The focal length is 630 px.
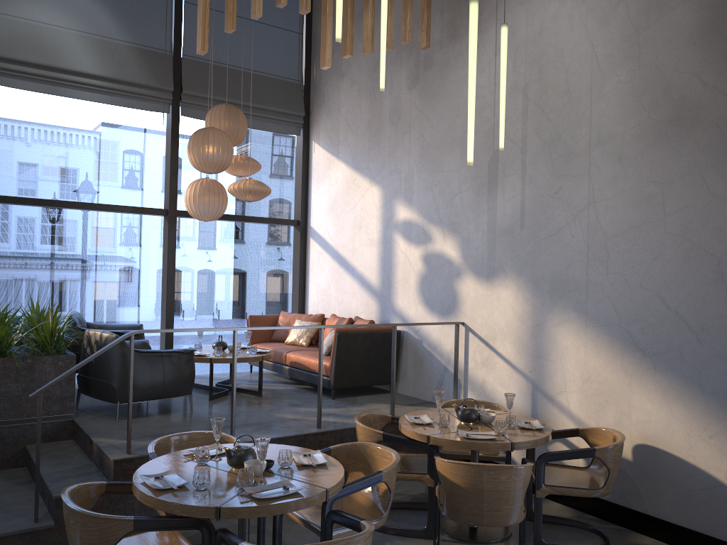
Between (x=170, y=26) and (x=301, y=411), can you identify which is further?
(x=170, y=26)

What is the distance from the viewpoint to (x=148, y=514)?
14.3ft

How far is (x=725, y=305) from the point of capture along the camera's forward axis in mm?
4116

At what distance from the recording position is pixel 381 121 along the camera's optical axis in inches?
289

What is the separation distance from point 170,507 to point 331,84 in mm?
6480

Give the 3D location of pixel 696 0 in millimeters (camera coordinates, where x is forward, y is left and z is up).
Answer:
(4329, -2287, 1872)

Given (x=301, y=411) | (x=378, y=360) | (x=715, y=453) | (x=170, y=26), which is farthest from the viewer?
(x=170, y=26)

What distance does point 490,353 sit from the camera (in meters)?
5.81

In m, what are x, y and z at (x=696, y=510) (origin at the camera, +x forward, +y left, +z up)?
(4.24, -2.24, -1.60)

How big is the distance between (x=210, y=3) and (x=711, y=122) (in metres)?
6.14

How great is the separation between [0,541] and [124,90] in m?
5.14

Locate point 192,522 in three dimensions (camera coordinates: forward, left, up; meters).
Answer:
(2.91, 0.79, -1.16)

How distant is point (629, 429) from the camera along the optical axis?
183 inches

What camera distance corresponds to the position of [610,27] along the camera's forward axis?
488 cm

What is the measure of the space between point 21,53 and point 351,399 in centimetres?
505

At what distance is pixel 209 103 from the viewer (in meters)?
7.88

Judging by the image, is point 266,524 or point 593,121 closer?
point 266,524

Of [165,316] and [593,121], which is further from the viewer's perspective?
[165,316]

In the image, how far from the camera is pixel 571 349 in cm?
509

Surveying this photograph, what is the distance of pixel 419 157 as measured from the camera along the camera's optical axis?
265 inches

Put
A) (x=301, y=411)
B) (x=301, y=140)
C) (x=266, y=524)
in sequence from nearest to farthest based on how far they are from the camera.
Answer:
1. (x=266, y=524)
2. (x=301, y=411)
3. (x=301, y=140)

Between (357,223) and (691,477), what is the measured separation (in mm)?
4578

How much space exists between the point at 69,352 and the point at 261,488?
3.26 meters
